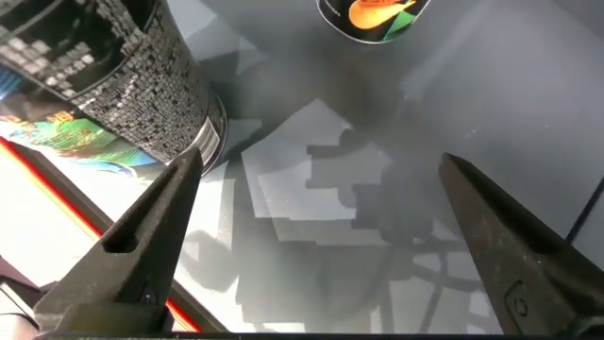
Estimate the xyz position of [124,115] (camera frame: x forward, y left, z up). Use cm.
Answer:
(9.3, 5.3, 1.6)

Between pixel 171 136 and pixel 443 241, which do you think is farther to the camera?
pixel 443 241

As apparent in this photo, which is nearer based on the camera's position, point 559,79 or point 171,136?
point 171,136

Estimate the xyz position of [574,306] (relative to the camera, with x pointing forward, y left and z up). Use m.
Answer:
(0.063, -0.057, -0.028)

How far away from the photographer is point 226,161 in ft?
0.563

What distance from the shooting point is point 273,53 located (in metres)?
0.190

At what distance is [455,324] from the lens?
6.46 inches

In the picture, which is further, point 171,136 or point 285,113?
point 285,113

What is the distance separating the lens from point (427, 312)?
164 mm

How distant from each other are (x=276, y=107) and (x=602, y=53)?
0.225m

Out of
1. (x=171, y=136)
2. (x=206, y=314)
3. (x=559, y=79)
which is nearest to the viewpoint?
(x=171, y=136)

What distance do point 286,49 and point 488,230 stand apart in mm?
151

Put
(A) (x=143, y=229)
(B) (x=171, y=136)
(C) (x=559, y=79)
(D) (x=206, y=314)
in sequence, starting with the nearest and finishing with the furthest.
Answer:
(A) (x=143, y=229) → (B) (x=171, y=136) → (D) (x=206, y=314) → (C) (x=559, y=79)

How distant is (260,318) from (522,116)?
0.201 metres

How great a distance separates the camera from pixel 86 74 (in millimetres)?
73

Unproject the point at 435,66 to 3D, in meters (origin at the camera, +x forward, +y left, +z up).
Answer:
(0.200, -0.088, 0.067)

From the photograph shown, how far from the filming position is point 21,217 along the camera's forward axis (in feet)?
0.521

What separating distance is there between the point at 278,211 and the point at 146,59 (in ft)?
0.337

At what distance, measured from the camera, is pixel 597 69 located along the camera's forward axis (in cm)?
20.9

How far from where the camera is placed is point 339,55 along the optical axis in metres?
0.195

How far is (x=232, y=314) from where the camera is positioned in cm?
15.5

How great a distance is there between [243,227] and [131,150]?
72mm

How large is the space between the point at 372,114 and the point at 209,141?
3.84 inches
